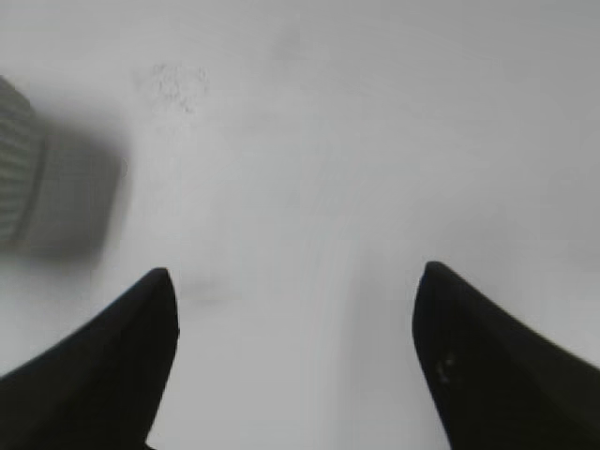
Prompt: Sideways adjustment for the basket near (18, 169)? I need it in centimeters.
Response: 19.6 to the left

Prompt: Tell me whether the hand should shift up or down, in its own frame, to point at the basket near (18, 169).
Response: down

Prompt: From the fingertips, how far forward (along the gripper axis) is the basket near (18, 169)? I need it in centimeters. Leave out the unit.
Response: 22.0

